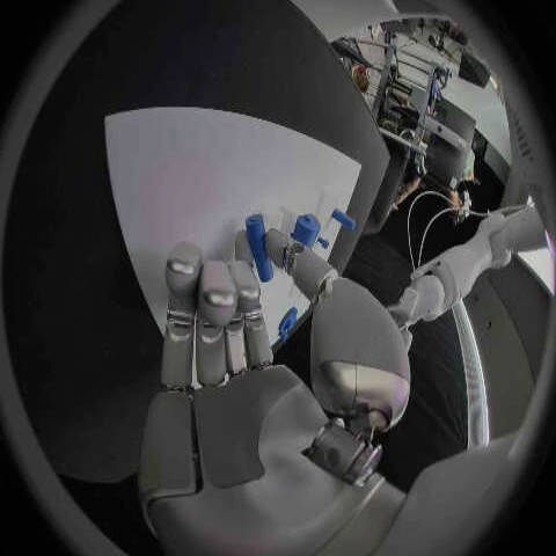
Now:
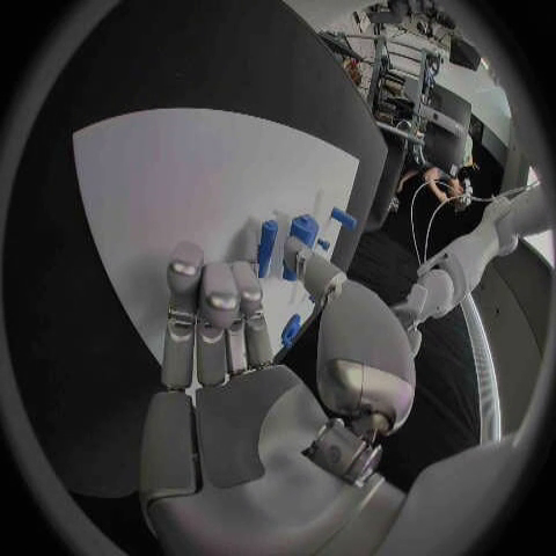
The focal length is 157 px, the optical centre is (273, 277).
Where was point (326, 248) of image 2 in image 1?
[325, 247]
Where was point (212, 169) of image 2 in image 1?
[231, 165]
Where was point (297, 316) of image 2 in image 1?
[294, 310]
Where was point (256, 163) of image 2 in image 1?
[269, 163]
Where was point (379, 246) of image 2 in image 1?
[376, 249]
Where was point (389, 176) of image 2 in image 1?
[390, 183]
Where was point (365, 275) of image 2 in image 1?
[359, 276]
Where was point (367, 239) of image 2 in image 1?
[365, 242]
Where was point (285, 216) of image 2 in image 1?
[291, 213]
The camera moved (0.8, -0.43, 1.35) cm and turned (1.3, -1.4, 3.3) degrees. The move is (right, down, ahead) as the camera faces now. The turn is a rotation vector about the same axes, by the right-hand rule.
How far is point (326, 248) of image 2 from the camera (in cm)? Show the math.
In image 1: (325, 247)
Lens distortion: small
With the camera's turn undone = (325, 247) rotated by (-1.3, 1.4, -3.3) degrees = (327, 247)
Disparity in x = 327 − 326 = 1 px, too small to triangulate
Estimated depth ≈ 23.7 cm
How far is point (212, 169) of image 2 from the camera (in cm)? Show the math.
In image 1: (231, 165)
Lens distortion: too large to triangulate
Estimated depth ≈ 8.7 cm
